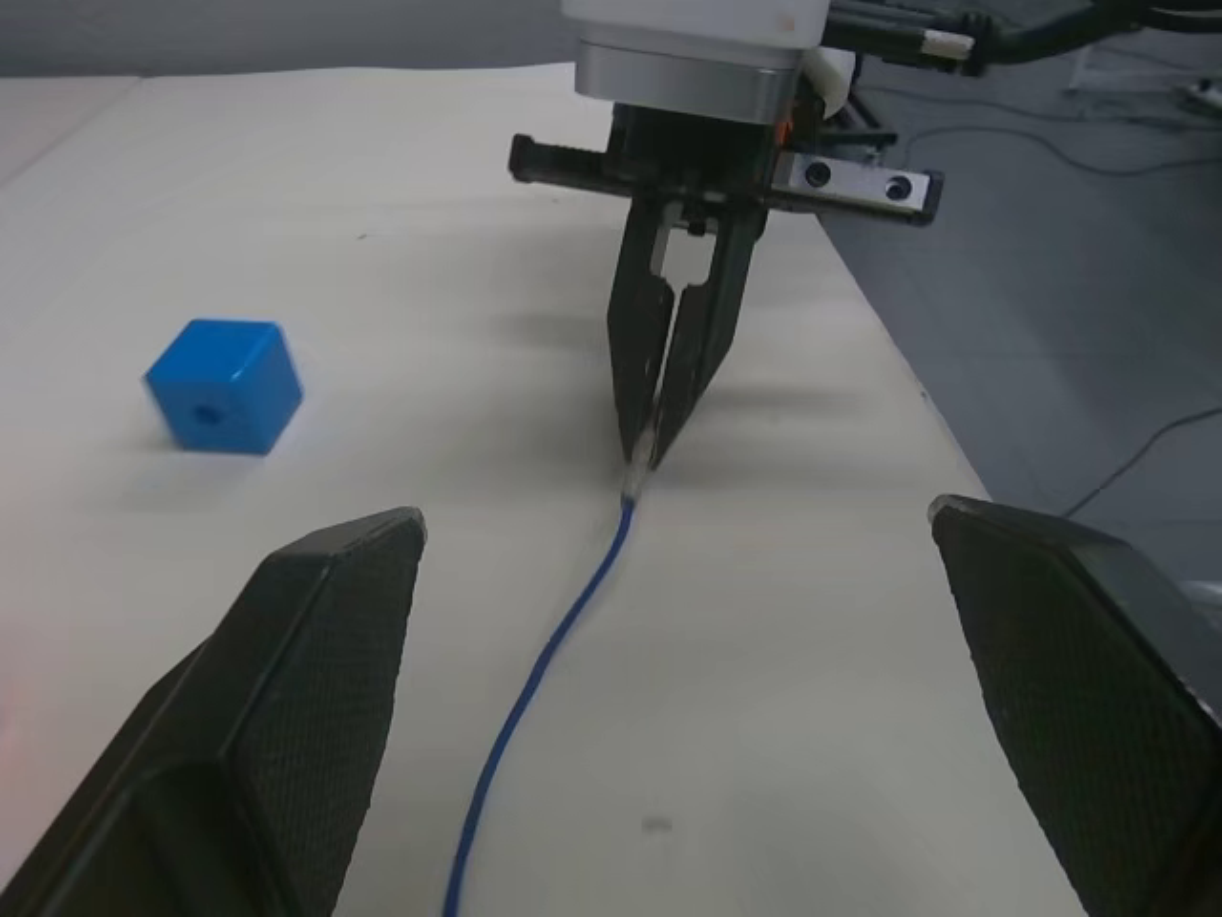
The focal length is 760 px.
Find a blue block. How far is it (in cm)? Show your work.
Pixel: (222, 383)
Opposite edges: (220, 450), (225, 322)
Span in pixels = √((225 - 220)² + (450 - 322)²) = 128 px
Actual span ≈ 3.8 cm
Depth = focal length · actual span / span in pixels = 760 · 3.8 / 128 = 22.6 cm
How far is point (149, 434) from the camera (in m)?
0.234
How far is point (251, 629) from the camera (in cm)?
6.5
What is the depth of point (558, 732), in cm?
15.8
